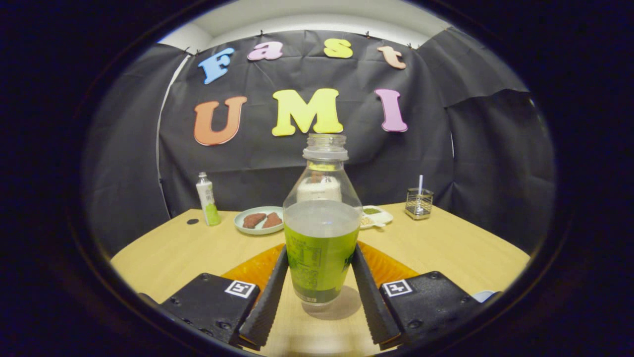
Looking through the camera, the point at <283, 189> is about 677 millimeters away.
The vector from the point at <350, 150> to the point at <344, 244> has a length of 634 millimeters.
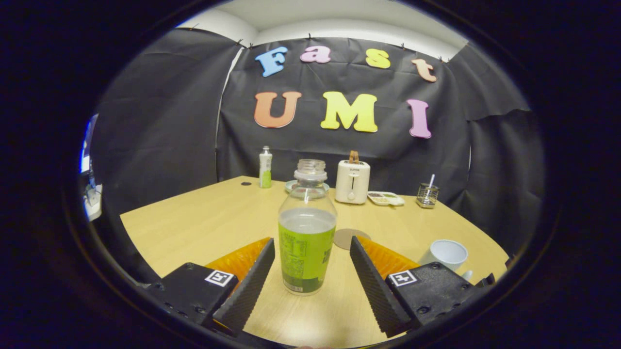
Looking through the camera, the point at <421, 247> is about 246 millimeters away.
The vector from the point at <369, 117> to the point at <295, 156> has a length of 499 millimeters.
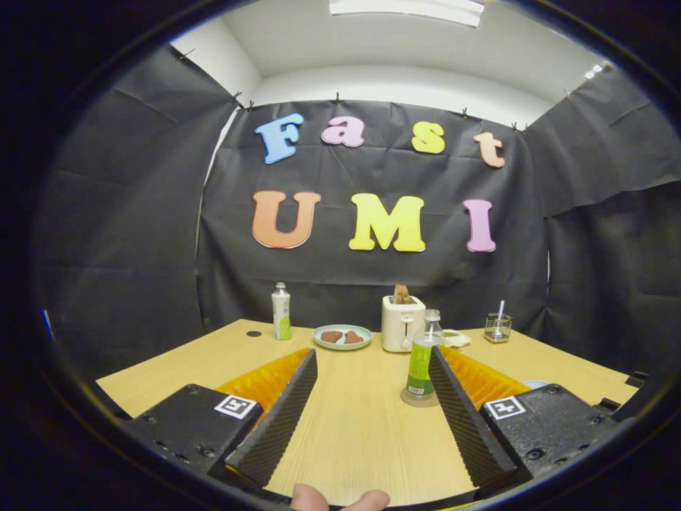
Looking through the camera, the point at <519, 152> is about 943 millimeters away.
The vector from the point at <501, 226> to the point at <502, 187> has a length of 252 millimeters.
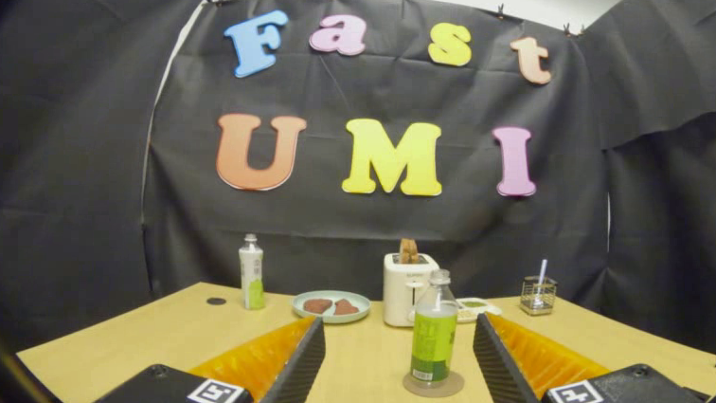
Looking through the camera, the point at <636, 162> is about 804 millimeters away.
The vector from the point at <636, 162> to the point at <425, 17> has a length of 1099 millimeters.
